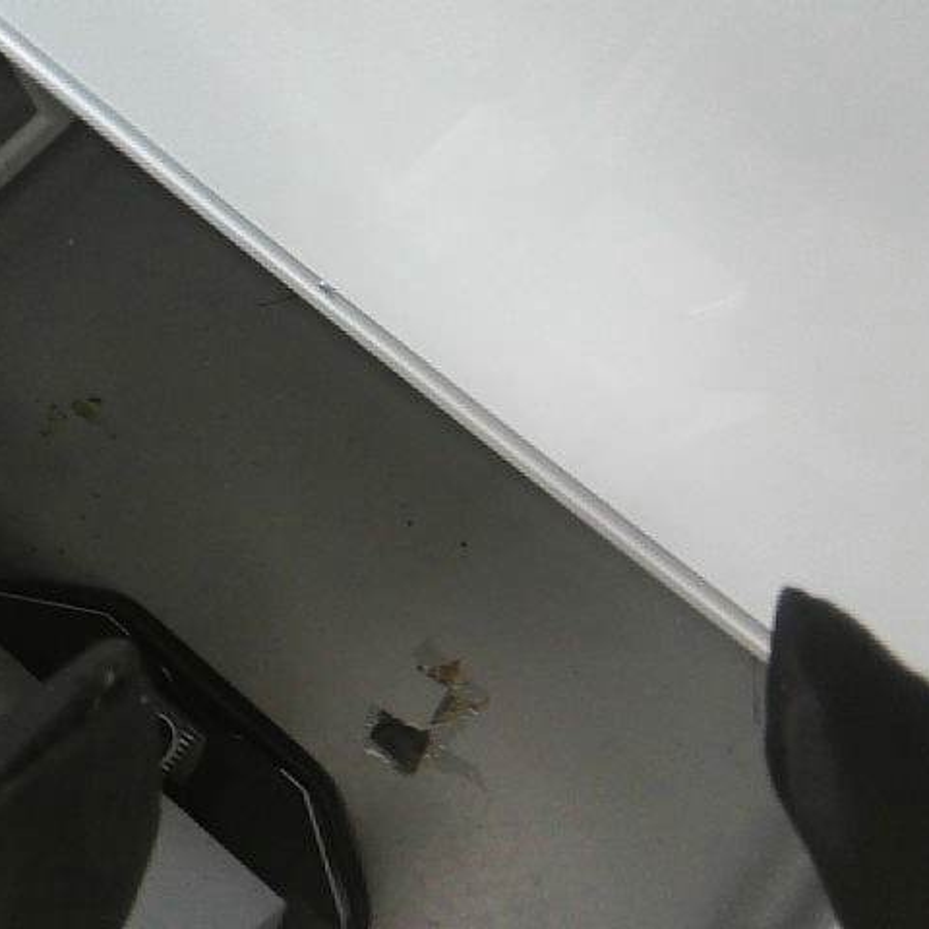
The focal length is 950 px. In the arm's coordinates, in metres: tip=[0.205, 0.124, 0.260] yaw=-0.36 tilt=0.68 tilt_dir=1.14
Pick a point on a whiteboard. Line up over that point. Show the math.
Whiteboard: pixel (724, 260)
Spot straight below the gripper: (425, 751)
Error right in the picture ≈ 0.105 m
Error up in the picture ≈ 0.163 m
Picture right, in the arm's axes = (cos(yaw), sin(yaw)) = (cos(-0.36), sin(-0.36)) = (0.936, -0.352)
Picture up, in the arm's axes = (-sin(yaw), cos(yaw)) = (0.352, 0.936)
Move = error right × picture right + error up × picture up = 0.105 × (0.936, -0.352) + 0.163 × (0.352, 0.936) = (0.156, 0.116) m
New position = tip + move = (0.205, 0.124) + (0.156, 0.116) = (0.361, 0.240) m
Length of the move = √(0.156² + 0.116²) = 0.194 m
Already lined up (within 0.02 m)? 0.194 ≥ 0.02, so no
